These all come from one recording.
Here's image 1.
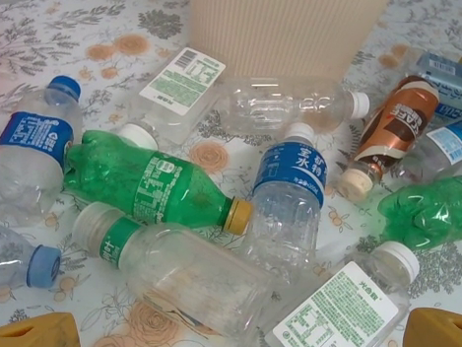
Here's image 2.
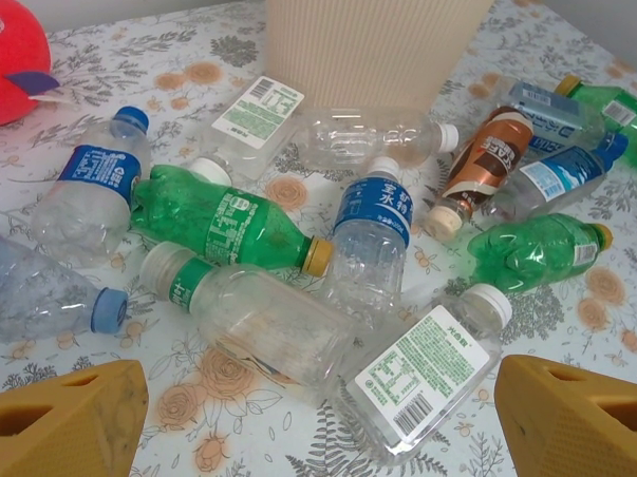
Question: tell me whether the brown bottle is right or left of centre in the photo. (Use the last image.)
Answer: right

